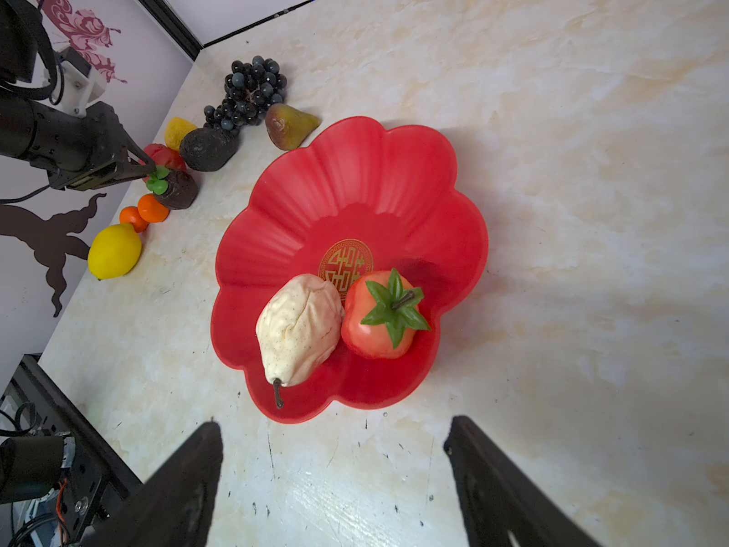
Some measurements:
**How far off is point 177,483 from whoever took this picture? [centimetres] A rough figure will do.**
7 cm

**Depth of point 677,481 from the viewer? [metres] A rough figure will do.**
0.18 m

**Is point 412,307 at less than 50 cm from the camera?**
yes

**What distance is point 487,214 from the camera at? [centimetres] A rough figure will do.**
26 cm

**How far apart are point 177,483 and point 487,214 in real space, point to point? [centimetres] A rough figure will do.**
26 cm

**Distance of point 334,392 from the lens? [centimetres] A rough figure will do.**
22 cm

